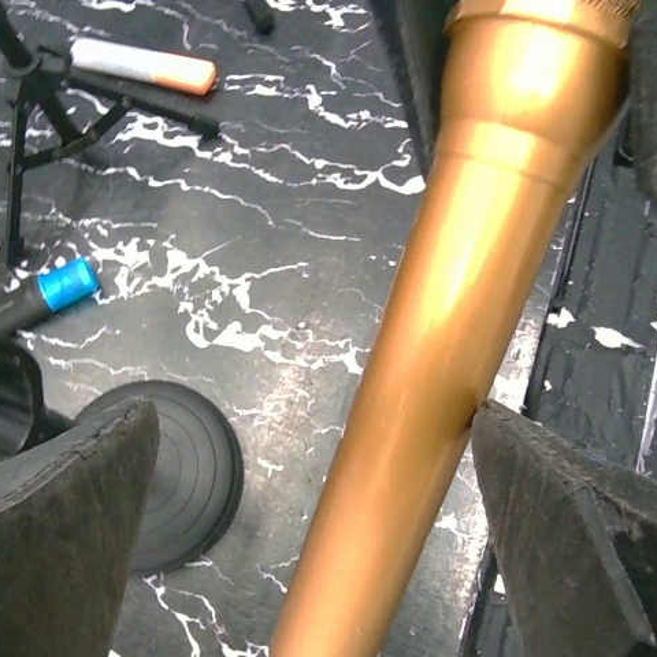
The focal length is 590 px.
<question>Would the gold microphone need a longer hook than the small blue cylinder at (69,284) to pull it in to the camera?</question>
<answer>no</answer>
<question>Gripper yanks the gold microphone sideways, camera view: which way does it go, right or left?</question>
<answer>left</answer>
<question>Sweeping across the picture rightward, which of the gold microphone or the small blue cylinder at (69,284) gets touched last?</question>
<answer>the gold microphone</answer>
